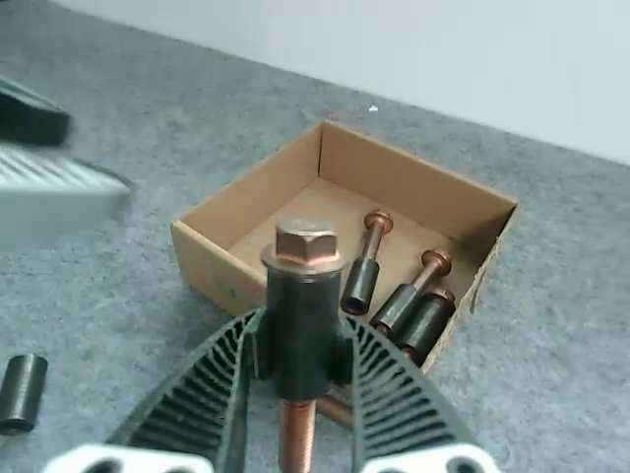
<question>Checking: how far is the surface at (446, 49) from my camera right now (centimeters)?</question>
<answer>Its depth is about 41.1 cm.</answer>
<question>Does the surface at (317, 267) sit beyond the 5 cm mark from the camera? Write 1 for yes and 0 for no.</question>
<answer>1</answer>
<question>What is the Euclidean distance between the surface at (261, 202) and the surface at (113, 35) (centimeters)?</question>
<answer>My estimate is 39.4 cm.</answer>
